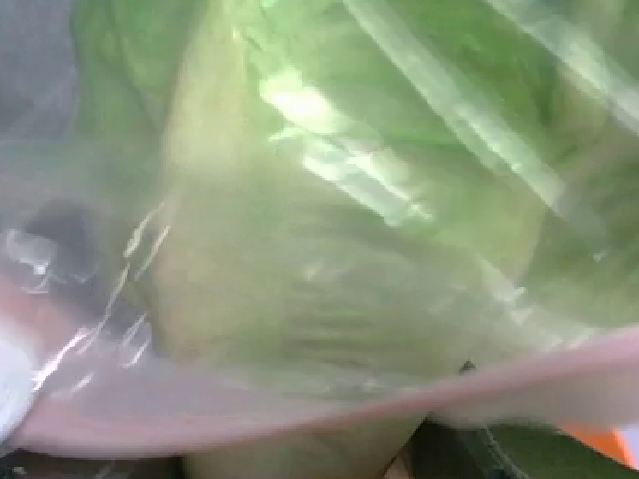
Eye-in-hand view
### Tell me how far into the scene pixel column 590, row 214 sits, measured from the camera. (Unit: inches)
Somewhere near 3.5 inches.

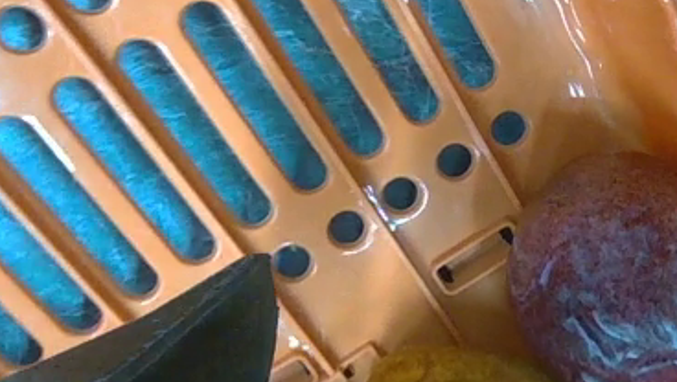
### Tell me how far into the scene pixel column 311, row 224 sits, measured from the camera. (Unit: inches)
Somewhere near 7.9 inches.

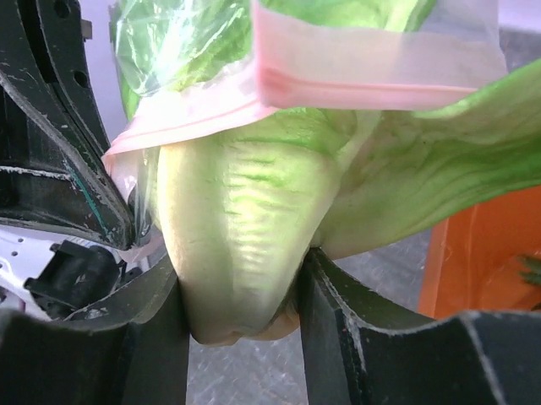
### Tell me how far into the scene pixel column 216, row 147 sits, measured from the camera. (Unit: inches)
Somewhere near 3.5 inches.

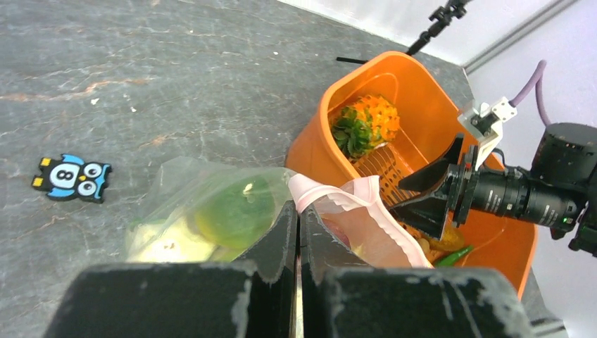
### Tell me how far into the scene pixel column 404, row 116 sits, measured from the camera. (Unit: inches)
Somewhere near 22.5 inches.

